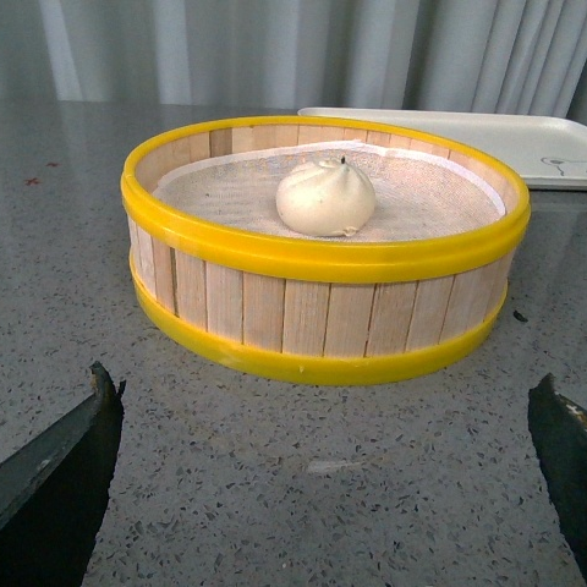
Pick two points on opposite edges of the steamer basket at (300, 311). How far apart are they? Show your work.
Actual span ≈ 17.5 cm
Edges: (131, 239), (510, 262)
Span in the image = √((510 - 131)² + (262 - 239)²) = 380 px
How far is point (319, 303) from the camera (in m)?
0.190
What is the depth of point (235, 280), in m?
0.193
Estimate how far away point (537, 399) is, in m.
0.098
